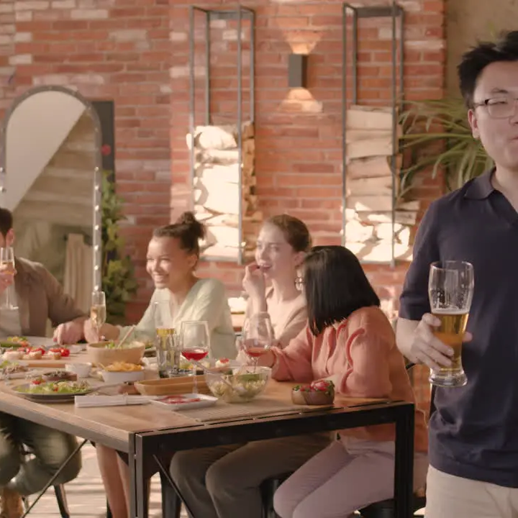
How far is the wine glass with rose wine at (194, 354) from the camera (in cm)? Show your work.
Endpoints: (194, 320), (194, 392)
Real span ≈ 20.7 cm
Span in the image = 392 − 320 = 72 px
Focal length ≈ 1120 px
Depth = focal length × real span ÷ span in the image = 1120 × 20.7 ÷ 72 = 322.0 cm
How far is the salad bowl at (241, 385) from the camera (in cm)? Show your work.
Endpoints: (204, 378), (269, 378)
Real span ≈ 17.1 cm
Span in the image = 269 − 204 = 65 px
Depth = focal length × real span ÷ span in the image = 1120 × 17.1 ÷ 65 = 294.6 cm
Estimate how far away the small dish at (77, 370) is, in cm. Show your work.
Endpoints: (64, 368), (92, 368)
Real span ≈ 8.4 cm
Span in the image = 92 − 64 = 28 px
Depth = focal length × real span ÷ span in the image = 1120 × 8.4 ÷ 28 = 336.0 cm
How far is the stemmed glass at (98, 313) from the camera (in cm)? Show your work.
Endpoints: (97, 285), (97, 341)
Real span ≈ 18.6 cm
Span in the image = 341 − 285 = 56 px
Depth = focal length × real span ÷ span in the image = 1120 × 18.6 ÷ 56 = 372.0 cm
